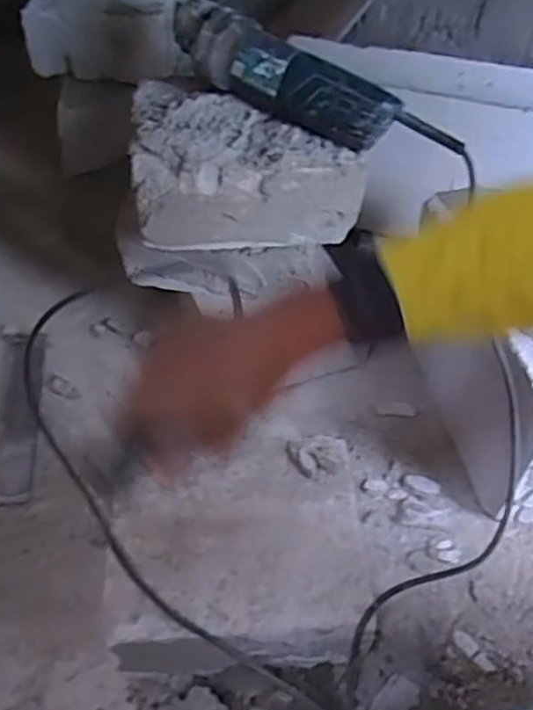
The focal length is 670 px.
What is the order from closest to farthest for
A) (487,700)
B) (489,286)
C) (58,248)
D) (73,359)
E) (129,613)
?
1. (489,286)
2. (129,613)
3. (487,700)
4. (73,359)
5. (58,248)

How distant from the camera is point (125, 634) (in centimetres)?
55.9

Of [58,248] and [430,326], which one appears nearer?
[430,326]

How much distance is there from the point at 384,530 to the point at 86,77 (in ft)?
2.48

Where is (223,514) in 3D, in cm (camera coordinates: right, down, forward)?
(-4.1, 15.4, 64.0)

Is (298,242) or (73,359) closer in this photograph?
(298,242)

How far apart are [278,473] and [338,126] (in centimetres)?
35.2

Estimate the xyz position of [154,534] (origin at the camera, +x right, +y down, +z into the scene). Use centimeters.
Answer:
(-10.5, 16.8, 61.9)

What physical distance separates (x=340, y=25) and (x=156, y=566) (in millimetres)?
1385

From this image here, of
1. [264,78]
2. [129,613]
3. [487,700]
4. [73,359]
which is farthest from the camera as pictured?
[73,359]

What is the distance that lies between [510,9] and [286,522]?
1179mm

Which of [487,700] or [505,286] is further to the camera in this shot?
[487,700]

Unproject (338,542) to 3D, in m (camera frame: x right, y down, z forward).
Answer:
(0.067, 0.177, 0.631)

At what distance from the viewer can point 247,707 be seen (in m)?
0.59

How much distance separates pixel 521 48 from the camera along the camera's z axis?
4.423ft

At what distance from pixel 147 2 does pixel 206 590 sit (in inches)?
31.67

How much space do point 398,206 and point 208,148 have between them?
407mm

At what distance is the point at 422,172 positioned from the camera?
945 millimetres

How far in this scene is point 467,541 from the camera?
0.74 metres

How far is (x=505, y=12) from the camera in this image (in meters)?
1.35

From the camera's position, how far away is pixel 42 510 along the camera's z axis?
74.2 centimetres

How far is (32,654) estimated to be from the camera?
0.64m

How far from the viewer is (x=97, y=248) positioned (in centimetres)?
105.1
